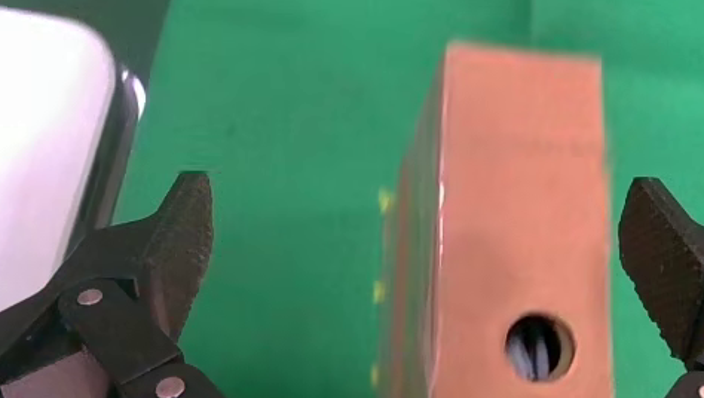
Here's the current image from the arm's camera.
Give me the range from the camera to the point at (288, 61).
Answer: Estimated at 46.2 centimeters.
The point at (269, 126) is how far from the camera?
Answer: Its depth is about 45.2 centimeters.
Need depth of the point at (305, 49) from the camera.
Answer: Its depth is about 46.3 centimeters.
